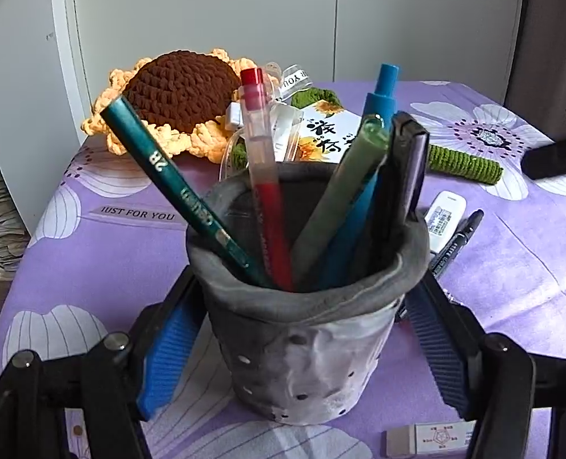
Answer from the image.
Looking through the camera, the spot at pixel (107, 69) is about 57.3 cm away.
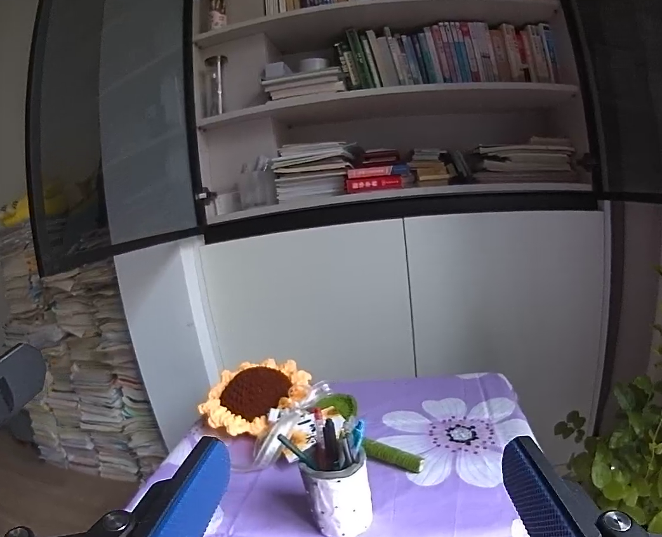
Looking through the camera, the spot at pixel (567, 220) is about 82.2 cm away.
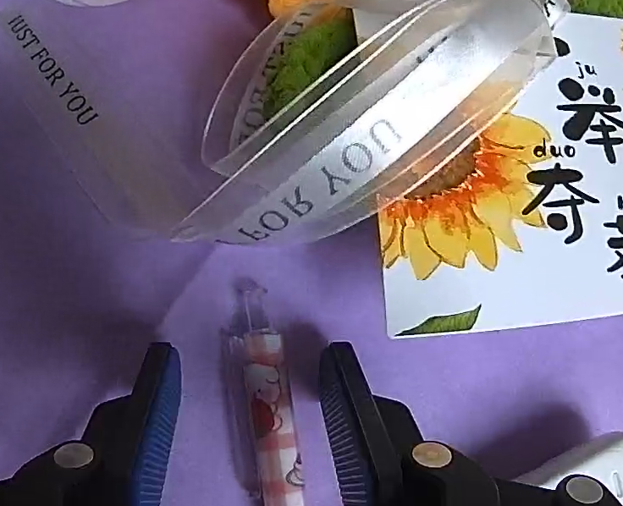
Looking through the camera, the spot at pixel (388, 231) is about 11.4 cm away.
